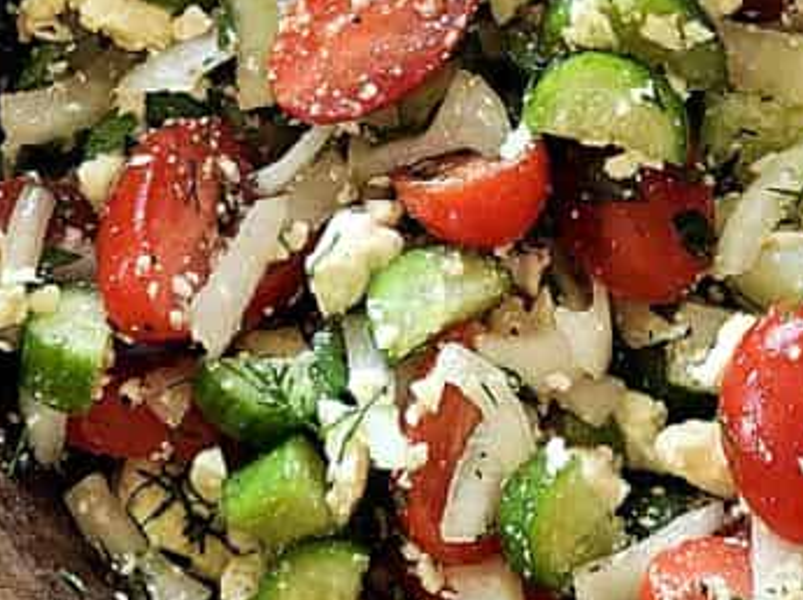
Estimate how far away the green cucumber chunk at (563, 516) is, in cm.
39.8
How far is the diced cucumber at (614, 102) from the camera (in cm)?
39.9
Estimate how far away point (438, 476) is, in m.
0.398
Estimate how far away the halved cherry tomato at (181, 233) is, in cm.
40.9
